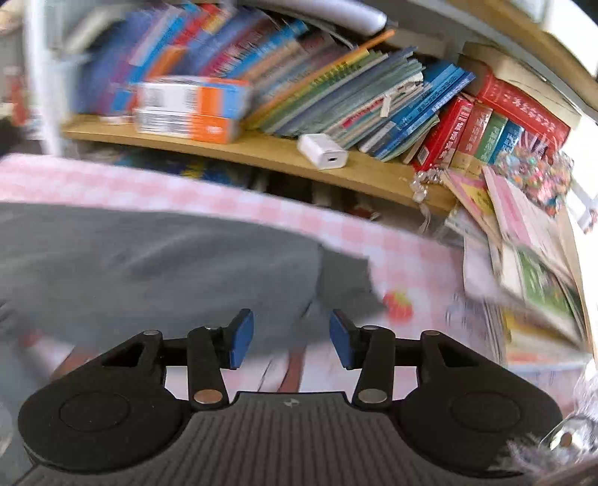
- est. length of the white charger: 6.4 cm
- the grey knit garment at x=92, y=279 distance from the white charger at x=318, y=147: 28.4 cm
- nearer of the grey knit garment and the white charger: The grey knit garment
